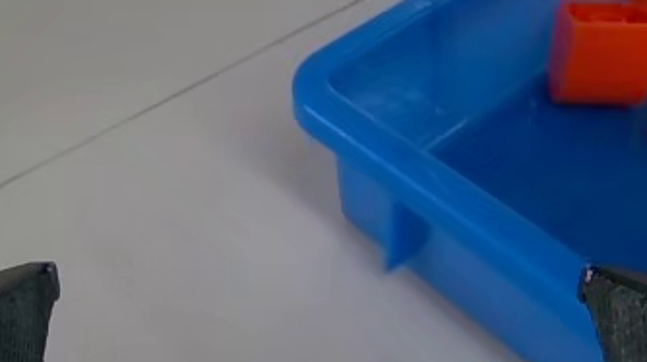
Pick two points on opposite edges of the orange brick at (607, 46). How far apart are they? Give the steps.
Real size ≈ 3.6 cm
Edge pixels: (607, 0), (607, 103)
Size in the image = 103 - 0 = 103 px
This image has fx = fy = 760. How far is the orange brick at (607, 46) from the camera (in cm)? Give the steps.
Depth = focal length × real size / size in the image = 760 × 3.6 / 103 = 26.6 cm
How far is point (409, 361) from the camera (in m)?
0.21
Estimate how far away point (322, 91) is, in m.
0.21
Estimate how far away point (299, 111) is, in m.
0.21
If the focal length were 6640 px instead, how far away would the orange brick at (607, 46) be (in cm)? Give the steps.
Depth = focal length × real size / size in the image = 6640 × 3.6 / 103 = 232.1 cm
